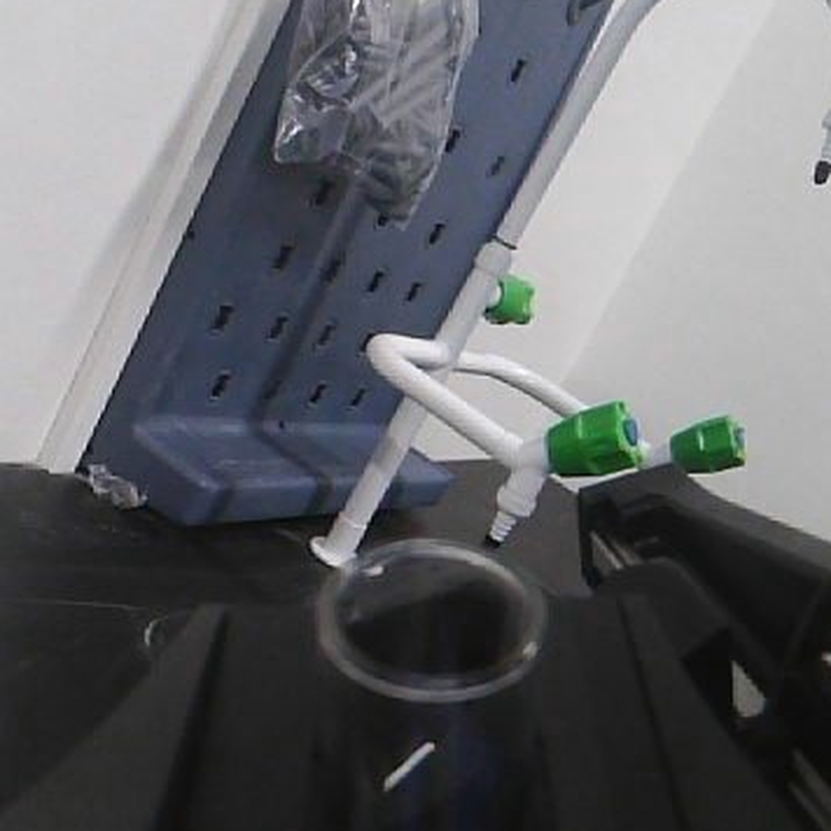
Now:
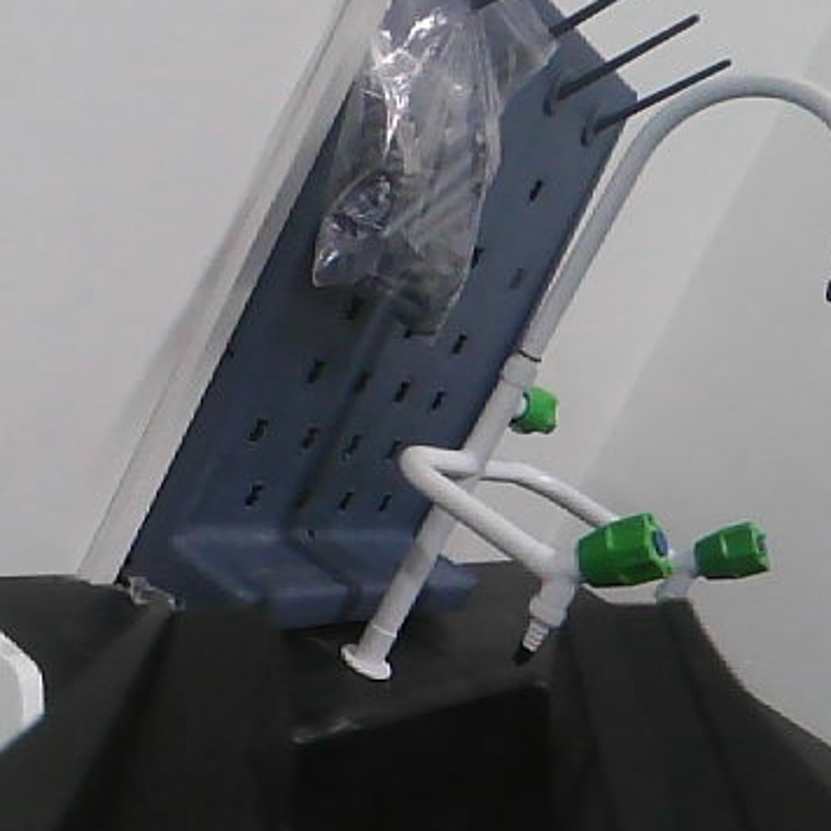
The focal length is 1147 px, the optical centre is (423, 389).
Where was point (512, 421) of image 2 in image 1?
[486, 310]
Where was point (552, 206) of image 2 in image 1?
[534, 87]
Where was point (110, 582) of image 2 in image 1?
[70, 470]
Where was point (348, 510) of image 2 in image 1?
[320, 402]
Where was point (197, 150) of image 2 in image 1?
[149, 13]
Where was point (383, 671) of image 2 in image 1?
[352, 563]
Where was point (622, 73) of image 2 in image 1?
out of view
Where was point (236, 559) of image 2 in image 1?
[201, 448]
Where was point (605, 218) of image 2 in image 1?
[586, 96]
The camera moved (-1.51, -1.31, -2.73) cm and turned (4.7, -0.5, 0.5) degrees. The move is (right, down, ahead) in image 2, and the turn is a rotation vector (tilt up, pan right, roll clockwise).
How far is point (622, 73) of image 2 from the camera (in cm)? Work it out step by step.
Same point in image 1: out of view, so can't triangulate
Estimated depth ≈ 108.3 cm
